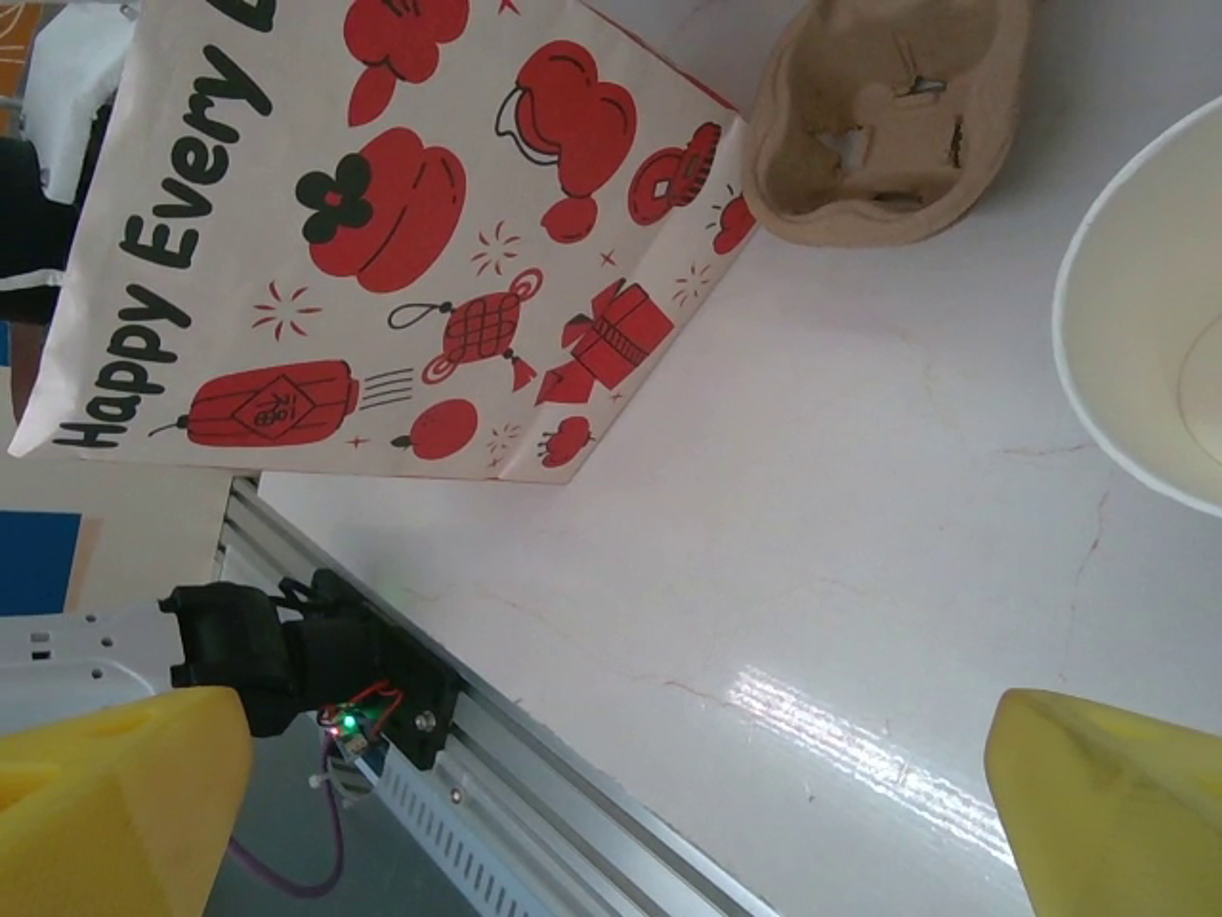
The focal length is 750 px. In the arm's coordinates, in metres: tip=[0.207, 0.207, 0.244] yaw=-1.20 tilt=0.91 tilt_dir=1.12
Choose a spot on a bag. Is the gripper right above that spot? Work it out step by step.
Bag: pixel (396, 237)
Going straight down, the gripper lands at: (1047, 629)
Gap right in the image ≈ -0.151 m
Gap up in the image ≈ 0.133 m
Image right, in the arm's axes = (cos(yaw), sin(yaw)) = (cos(-1.20), sin(-1.20)) = (0.362, -0.932)
Image up, in the arm's axes = (-sin(yaw), cos(yaw)) = (0.932, 0.362)
Move = gap right × image right + gap up × image up = -0.151 × (0.362, -0.932) + 0.133 × (0.932, 0.362) = (0.069, 0.189) m
Target = tip + move = (0.207, 0.207) + (0.069, 0.189) = (0.276, 0.396) m
Distance to move = √(0.069² + 0.189²) = 0.201 m
Lined up (within 0.02 m)? 0.201 ≥ 0.02, so no
